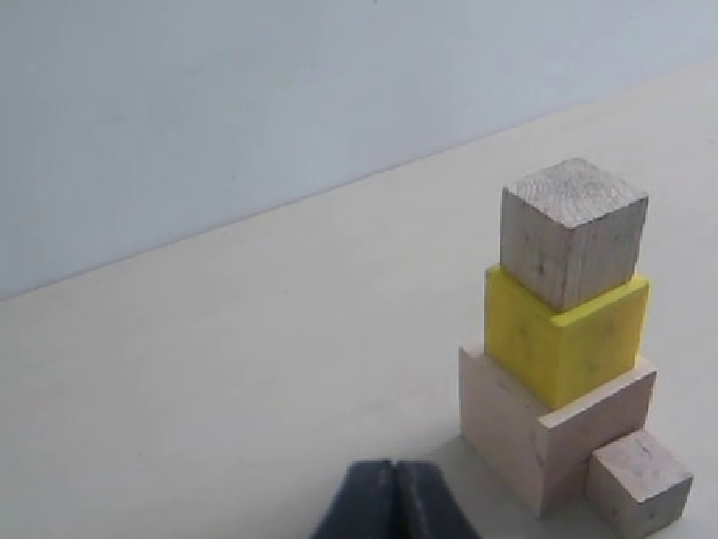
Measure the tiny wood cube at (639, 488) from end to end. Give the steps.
Actual span ≈ 5.4 cm
Edges: (601, 447), (671, 522)
Span in the image = √((671 - 601)² + (522 - 447)²) = 103 px
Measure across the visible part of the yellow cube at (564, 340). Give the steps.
Actual span ≈ 7.5 cm
Edges: (485, 335), (638, 345)
Span in the image = √((638 - 485)² + (345 - 335)²) = 153 px
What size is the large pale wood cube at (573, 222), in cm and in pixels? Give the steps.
Actual span ≈ 6.7 cm
Edges: (573, 159), (573, 306)
Span in the image = 306 - 159 = 147 px
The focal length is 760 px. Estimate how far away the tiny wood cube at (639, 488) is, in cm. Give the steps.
Depth = focal length · actual span / span in the image = 760 · 5.4 / 103 = 39.8 cm
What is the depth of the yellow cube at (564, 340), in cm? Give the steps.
Depth = focal length · actual span / span in the image = 760 · 7.5 / 153 = 37.3 cm
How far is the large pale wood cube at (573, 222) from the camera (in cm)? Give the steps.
Depth = focal length · actual span / span in the image = 760 · 6.7 / 147 = 34.6 cm
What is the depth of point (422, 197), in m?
0.669
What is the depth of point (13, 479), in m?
0.455
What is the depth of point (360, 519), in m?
0.095
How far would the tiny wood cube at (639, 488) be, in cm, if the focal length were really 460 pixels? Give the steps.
Depth = focal length · actual span / span in the image = 460 · 5.4 / 103 = 24.1 cm
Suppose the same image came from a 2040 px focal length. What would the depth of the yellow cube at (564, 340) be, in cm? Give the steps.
Depth = focal length · actual span / span in the image = 2040 · 7.5 / 153 = 100.0 cm
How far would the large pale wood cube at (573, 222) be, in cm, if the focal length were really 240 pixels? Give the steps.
Depth = focal length · actual span / span in the image = 240 · 6.7 / 147 = 10.9 cm
